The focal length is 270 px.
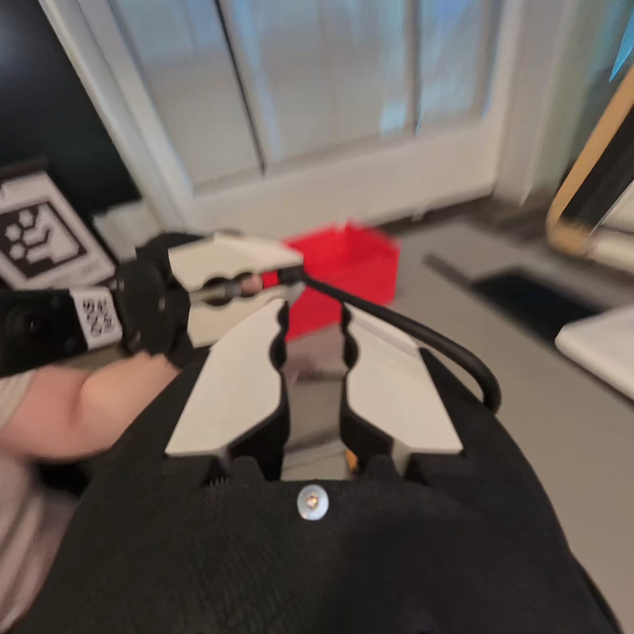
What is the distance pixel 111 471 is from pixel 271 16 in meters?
3.058

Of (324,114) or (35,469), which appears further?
(324,114)

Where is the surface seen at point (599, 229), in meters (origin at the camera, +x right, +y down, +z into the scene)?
(0.282, -0.088, 0.266)

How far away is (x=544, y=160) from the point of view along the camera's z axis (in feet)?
8.752

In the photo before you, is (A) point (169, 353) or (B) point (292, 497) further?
(A) point (169, 353)

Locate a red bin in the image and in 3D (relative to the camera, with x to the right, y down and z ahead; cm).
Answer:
(357,274), at (6.4, -6.8, 42.4)

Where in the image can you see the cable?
[411,326]

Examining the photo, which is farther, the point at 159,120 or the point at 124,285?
the point at 159,120

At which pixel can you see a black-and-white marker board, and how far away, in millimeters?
(37, 240), 649 millimeters

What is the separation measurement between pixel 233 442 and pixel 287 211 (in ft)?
9.483

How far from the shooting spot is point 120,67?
1969 mm

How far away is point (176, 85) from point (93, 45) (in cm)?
50.8

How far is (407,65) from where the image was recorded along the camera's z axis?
7.723 ft

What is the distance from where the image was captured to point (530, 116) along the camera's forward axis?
241.2 cm

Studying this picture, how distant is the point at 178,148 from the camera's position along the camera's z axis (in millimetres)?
2318

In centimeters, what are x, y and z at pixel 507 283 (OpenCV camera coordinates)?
(33.9, -6.0, 47.3)

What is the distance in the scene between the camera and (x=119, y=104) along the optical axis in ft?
6.481

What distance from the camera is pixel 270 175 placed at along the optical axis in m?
2.527

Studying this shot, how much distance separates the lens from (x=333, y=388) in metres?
0.365

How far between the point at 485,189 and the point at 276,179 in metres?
2.344
